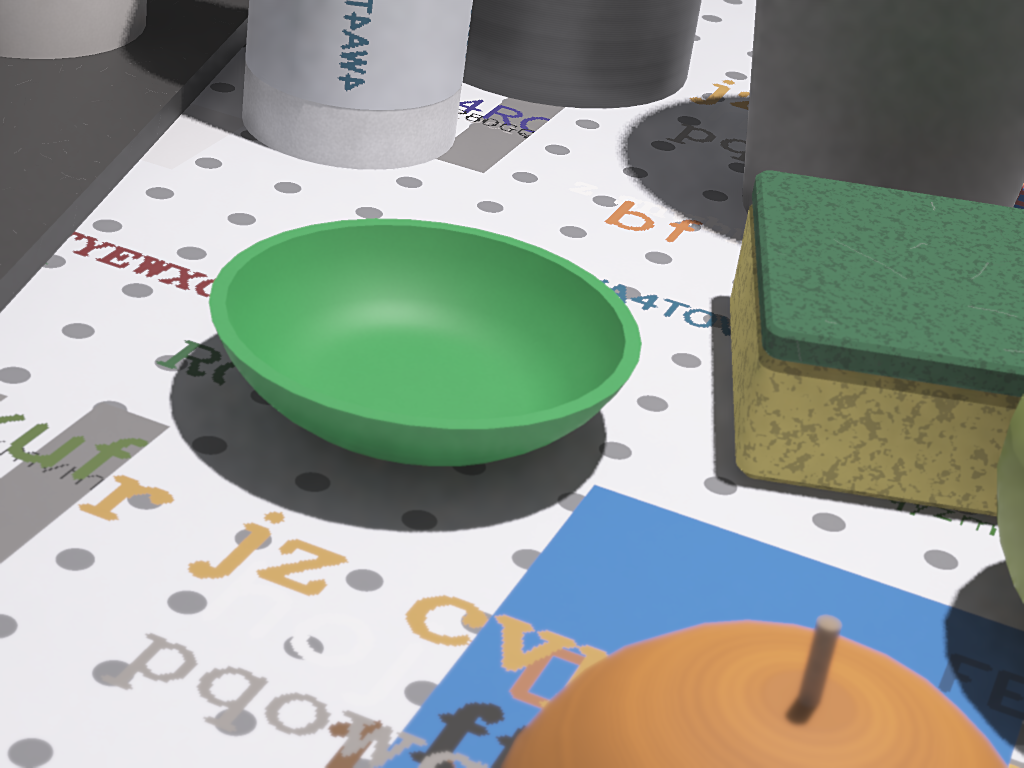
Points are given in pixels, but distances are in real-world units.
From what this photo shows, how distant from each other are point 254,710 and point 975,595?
128mm

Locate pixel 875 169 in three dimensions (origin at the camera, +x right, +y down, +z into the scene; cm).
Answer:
(8.0, -4.7, 42.8)

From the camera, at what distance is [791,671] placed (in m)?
0.211

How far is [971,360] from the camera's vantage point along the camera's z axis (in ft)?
1.126

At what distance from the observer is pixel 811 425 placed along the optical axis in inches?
13.83

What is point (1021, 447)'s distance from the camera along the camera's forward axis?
0.304 metres

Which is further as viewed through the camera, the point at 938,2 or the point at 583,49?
the point at 583,49

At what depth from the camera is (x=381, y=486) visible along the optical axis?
342mm

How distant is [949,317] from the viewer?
1.170ft

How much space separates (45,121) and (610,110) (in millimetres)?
148

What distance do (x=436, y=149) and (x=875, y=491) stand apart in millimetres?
157

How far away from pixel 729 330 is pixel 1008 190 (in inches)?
3.16

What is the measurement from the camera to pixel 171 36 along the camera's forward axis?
0.494 meters

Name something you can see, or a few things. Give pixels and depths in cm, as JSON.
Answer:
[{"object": "bowl", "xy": [423, 338], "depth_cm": 38.1}]

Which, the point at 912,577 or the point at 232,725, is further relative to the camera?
the point at 912,577

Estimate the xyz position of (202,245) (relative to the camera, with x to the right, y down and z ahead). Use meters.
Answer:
(-0.065, -0.029, 0.412)

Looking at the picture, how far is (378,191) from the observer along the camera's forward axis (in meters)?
0.447

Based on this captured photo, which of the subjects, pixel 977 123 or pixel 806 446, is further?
pixel 977 123
